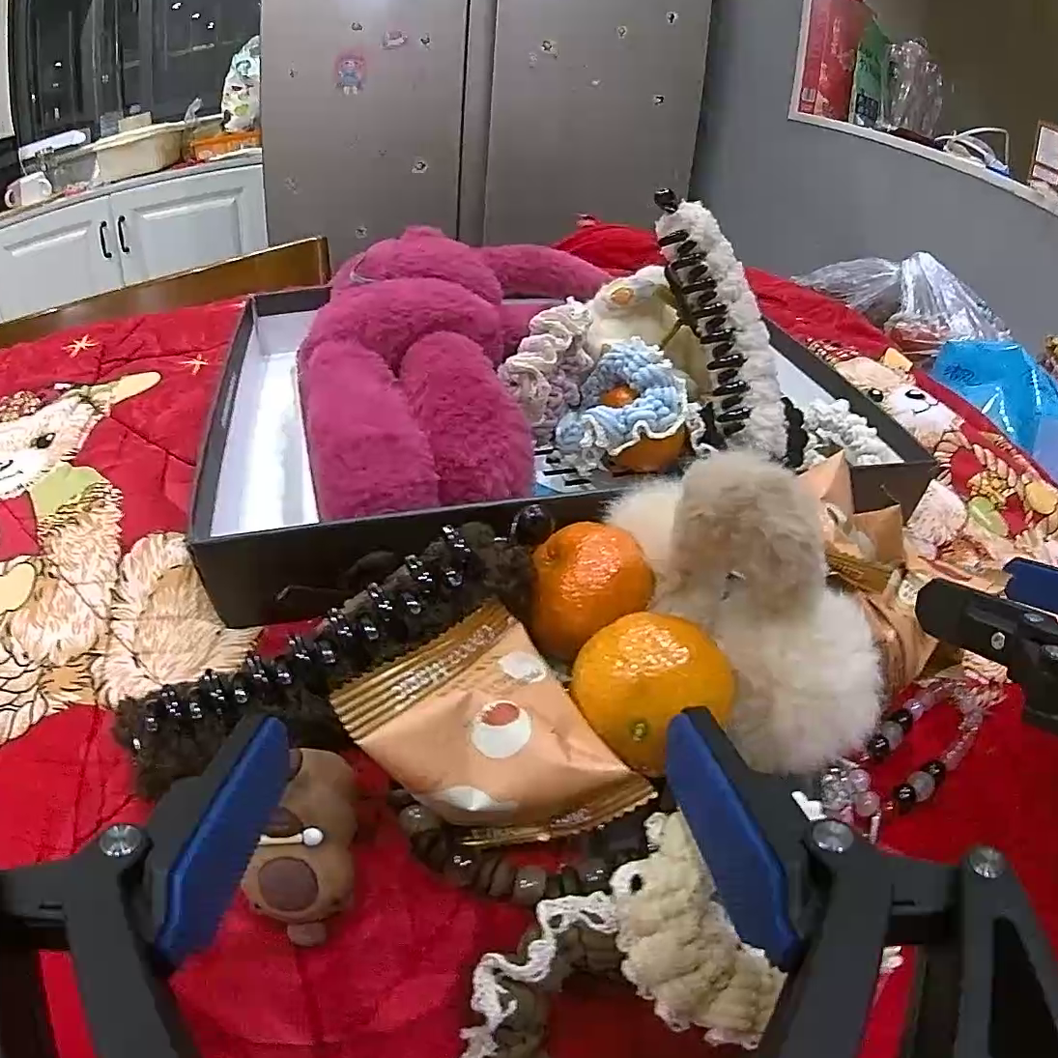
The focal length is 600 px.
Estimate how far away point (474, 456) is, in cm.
18.1
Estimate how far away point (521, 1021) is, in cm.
9.6
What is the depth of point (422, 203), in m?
1.034
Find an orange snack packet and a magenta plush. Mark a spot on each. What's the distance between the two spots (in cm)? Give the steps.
Orange snack packet: at (471, 719), depth ≈ 12.0 cm
Magenta plush: at (471, 417), depth ≈ 18.9 cm
Offset across the image ≈ 7.8 cm
Depth offset = 18.9 − 12.0 = 6.9 cm
Straight-line distance = √(offset across the image² + depth offset²) = √(7.8² + 6.9²) = 10.4 cm
